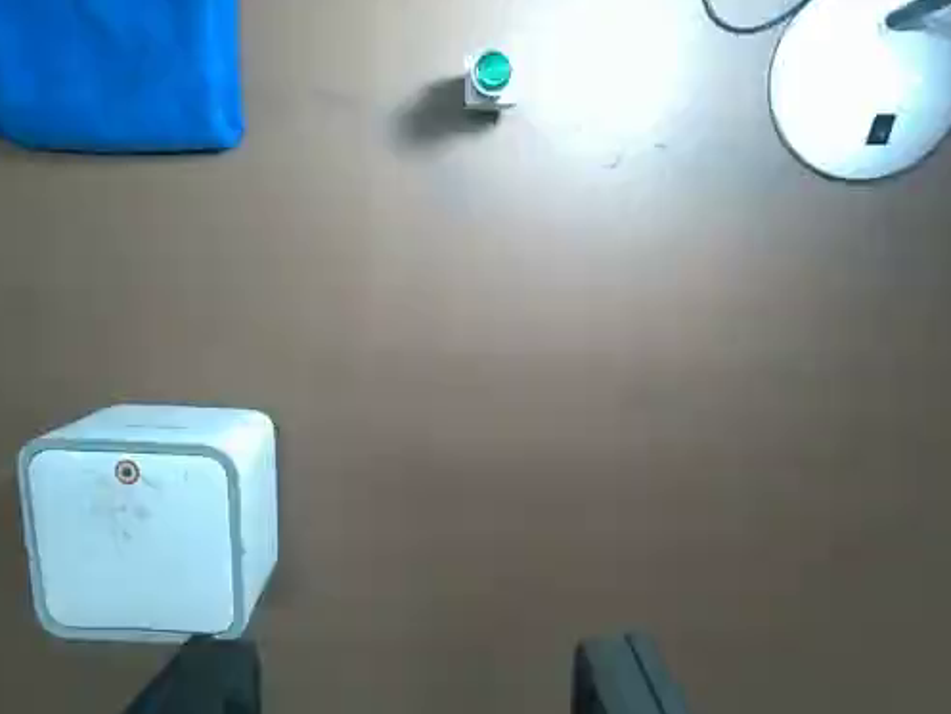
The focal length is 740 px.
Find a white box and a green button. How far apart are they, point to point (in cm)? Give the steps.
White box: at (146, 498), depth: about 48.9 cm
Green button: at (490, 71), depth: about 46.0 cm
Gap across the image: about 35.3 cm
Depth gap = 48.9 - 46.0 = 2.9 cm
Straight-line distance = sqrt(gap across the image^2 + depth gap^2) = sqrt(35.3^2 + 2.9^2) = 35.4 cm
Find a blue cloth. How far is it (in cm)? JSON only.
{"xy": [69, 48], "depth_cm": 50.0}
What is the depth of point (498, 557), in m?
0.633
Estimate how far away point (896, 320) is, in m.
0.577
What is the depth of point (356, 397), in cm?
59.6
